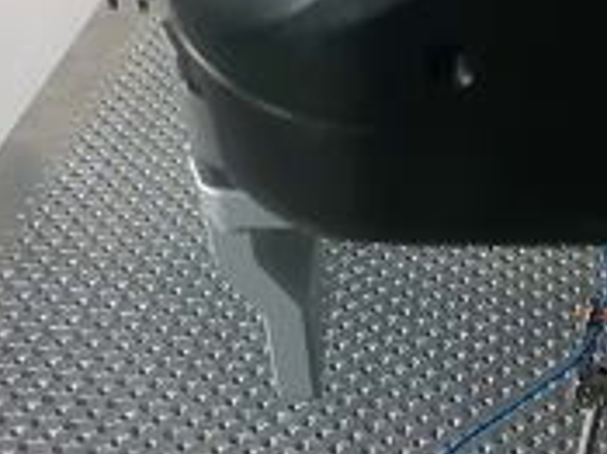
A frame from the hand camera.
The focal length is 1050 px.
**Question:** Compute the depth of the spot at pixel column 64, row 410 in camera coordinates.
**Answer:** 660 mm

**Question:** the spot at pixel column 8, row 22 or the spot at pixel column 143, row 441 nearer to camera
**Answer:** the spot at pixel column 143, row 441

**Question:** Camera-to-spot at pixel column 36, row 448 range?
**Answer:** 636 mm

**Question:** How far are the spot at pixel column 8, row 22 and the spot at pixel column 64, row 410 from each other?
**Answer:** 1209 mm

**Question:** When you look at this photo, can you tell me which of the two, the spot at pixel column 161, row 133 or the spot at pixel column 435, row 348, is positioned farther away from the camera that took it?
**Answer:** the spot at pixel column 161, row 133

